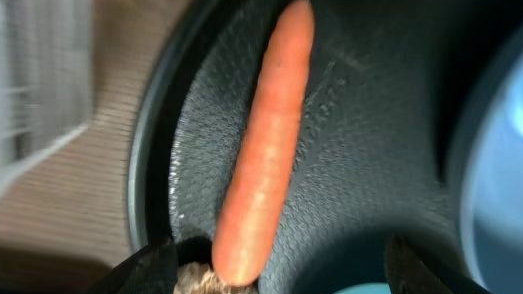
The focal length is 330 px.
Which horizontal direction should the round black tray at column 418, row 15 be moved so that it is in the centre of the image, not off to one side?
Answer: Left
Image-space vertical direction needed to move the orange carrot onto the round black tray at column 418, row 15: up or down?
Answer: Up
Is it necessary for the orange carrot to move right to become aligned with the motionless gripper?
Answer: Yes
